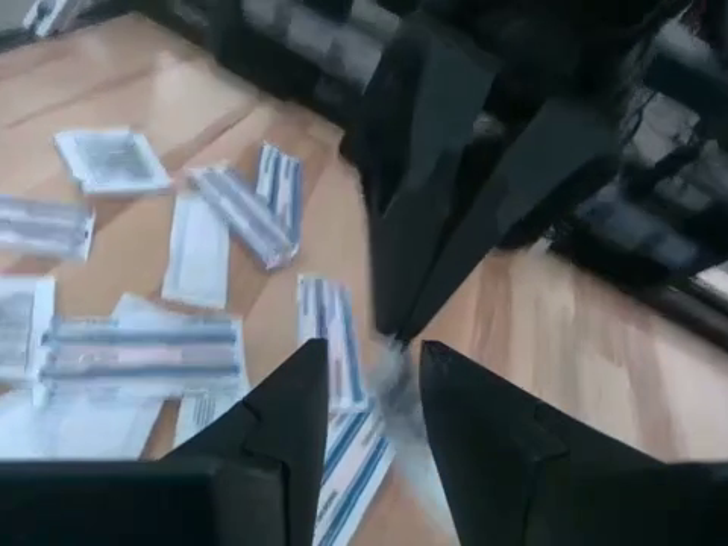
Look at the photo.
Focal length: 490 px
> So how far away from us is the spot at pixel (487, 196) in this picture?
The camera sees the spot at pixel (487, 196) at a depth of 0.148 meters.
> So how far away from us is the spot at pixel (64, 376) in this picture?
The camera sees the spot at pixel (64, 376) at a depth of 0.196 meters.
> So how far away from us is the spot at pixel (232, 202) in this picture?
The camera sees the spot at pixel (232, 202) at a depth of 0.313 meters.
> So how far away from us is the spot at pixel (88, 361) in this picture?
The camera sees the spot at pixel (88, 361) at a depth of 0.204 meters.
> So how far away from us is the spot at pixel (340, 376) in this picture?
The camera sees the spot at pixel (340, 376) at a depth of 0.264 meters.
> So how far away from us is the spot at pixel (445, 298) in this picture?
The camera sees the spot at pixel (445, 298) at a depth of 0.149 meters.
